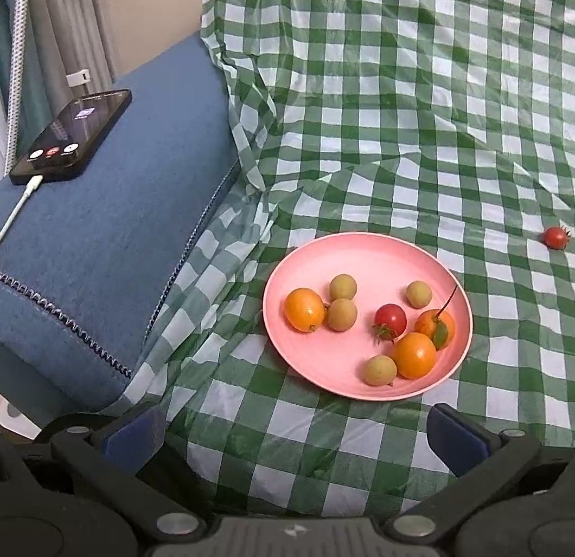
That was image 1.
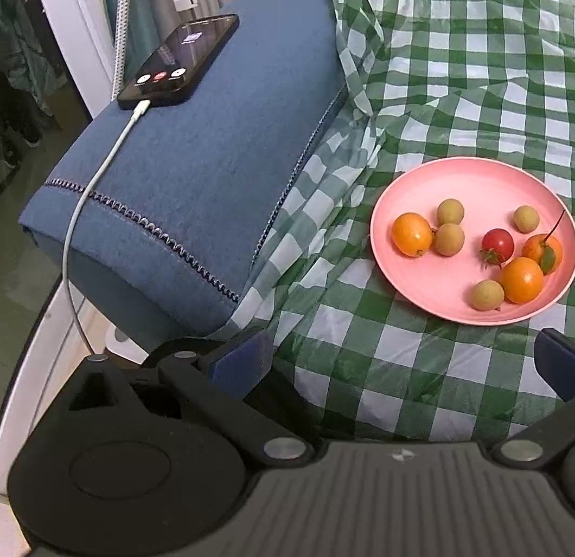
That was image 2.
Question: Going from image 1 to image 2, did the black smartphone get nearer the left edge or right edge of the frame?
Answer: right edge

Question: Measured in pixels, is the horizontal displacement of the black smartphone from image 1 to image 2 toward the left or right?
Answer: right

